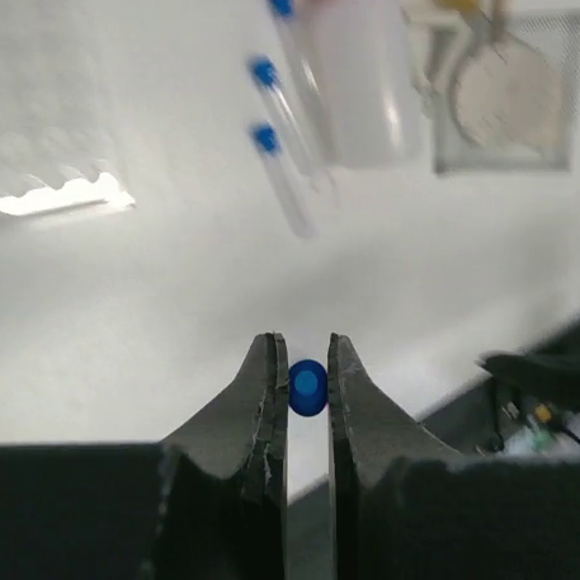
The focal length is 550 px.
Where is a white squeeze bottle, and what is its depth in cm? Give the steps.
Position in the image: (357, 22)
Edge pixels: (318, 75), (409, 57)
Apparent span = √((409 − 318)² + (75 − 57)²) = 93 px
Actual span ≈ 6.1 cm
Distance from the camera = focal length × actual span / apparent span = 550 × 6.1 / 93 = 36.1 cm
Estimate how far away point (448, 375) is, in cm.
52.0
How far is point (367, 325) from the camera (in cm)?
44.9
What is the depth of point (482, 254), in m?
0.520
